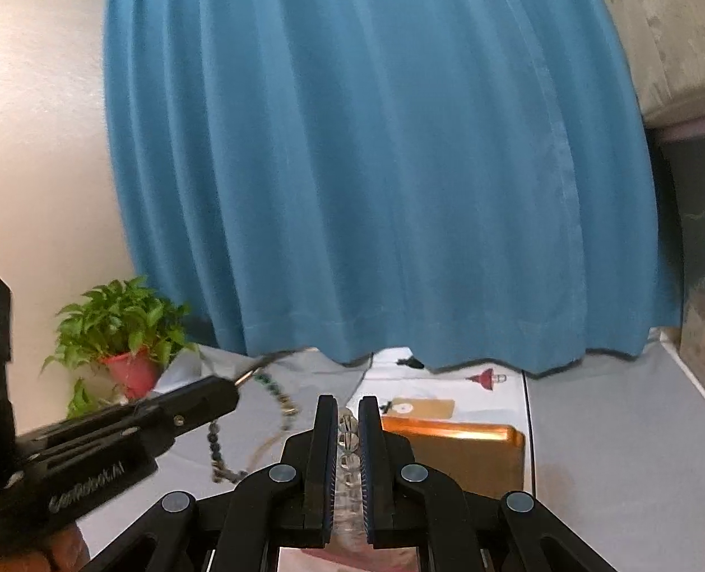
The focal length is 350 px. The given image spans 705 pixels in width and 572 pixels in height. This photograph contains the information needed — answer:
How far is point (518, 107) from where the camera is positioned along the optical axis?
43.1 centimetres

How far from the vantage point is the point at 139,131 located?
72.7 cm

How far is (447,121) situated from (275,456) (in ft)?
1.991

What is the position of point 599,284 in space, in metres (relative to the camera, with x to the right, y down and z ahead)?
(0.432, -0.012, 0.492)

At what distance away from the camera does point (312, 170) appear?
629mm

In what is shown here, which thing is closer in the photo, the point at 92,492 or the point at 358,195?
the point at 92,492

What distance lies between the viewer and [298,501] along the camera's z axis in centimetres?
6.9

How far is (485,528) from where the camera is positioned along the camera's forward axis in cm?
5.9

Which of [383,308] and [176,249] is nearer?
[383,308]

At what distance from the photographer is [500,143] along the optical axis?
1.559 ft

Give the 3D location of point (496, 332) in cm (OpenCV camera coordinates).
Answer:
(25.7, 7.9, 57.6)

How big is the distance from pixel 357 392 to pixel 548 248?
1.411ft

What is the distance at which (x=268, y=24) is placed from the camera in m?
0.581

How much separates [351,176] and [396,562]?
63.2 cm

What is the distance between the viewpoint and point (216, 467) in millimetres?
465

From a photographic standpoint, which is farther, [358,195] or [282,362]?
[282,362]

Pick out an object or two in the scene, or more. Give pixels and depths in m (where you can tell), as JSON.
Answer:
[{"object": "orange box", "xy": [455, 439], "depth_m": 0.451}, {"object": "dark beaded necklace", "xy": [287, 410]}, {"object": "white table", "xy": [624, 439], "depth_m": 0.333}]

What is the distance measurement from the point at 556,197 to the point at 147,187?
0.911 meters
